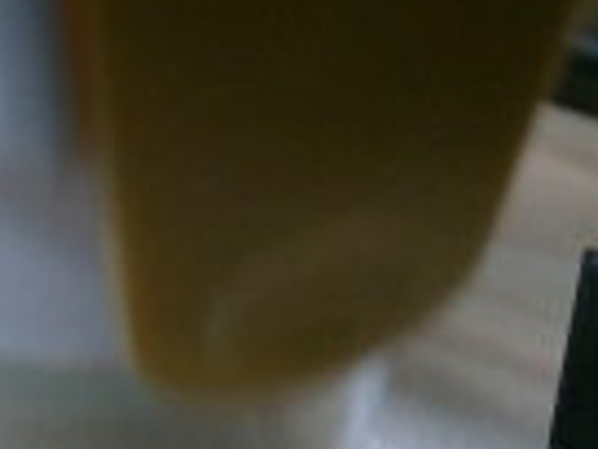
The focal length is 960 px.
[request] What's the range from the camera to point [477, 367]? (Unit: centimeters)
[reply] Point [477, 367] lies at roughly 14.3 centimeters from the camera.
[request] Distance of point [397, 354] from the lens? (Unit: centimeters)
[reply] Relative to the camera, point [397, 354] sits at a depth of 14.3 centimeters.
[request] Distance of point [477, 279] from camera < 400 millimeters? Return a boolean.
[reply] true
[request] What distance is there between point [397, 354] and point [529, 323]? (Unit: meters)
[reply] The distance from point [397, 354] to point [529, 323] is 0.020 meters.
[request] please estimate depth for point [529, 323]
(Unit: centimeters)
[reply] Point [529, 323] sits 14.8 centimeters from the camera.
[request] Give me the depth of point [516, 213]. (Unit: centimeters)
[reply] The distance from the camera to point [516, 213] is 16.0 centimeters.
